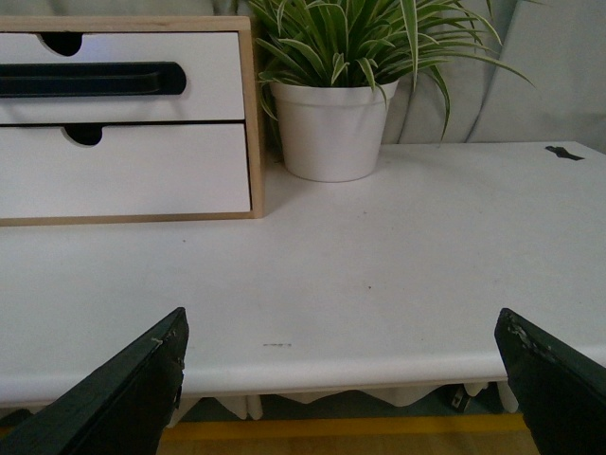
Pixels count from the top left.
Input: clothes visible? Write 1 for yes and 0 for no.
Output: 0
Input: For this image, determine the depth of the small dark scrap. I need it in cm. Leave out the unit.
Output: 63.6
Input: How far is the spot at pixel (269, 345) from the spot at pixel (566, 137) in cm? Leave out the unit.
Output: 68.9
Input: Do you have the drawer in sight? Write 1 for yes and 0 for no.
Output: 1
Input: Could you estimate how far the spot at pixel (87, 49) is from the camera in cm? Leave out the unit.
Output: 33.6
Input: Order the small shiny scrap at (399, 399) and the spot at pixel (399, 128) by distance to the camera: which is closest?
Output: Not visible
